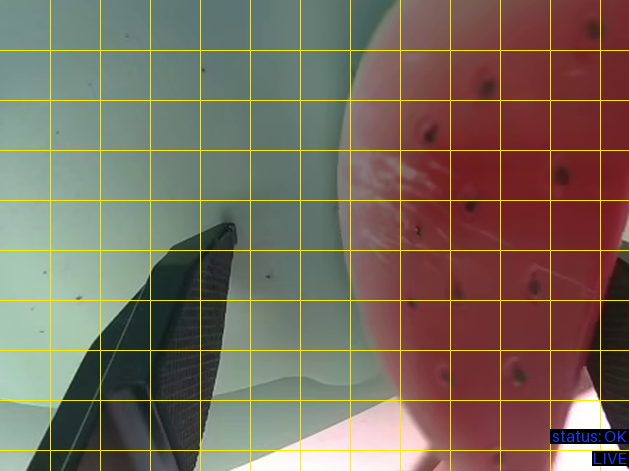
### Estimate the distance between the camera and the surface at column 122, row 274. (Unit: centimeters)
13.4

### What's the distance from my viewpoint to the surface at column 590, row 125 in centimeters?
7.8

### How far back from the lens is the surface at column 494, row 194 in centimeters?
9.0

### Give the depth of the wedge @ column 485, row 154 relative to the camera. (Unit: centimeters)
8.8

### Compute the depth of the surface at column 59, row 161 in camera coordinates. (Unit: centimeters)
11.9

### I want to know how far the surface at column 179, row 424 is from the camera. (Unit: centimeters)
9.1

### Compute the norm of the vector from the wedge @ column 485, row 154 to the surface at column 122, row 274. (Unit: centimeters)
9.0

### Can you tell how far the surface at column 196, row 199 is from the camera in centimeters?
13.0

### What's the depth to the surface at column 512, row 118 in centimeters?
8.4

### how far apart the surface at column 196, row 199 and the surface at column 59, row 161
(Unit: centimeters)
3.0

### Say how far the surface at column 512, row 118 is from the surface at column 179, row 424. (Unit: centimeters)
7.2

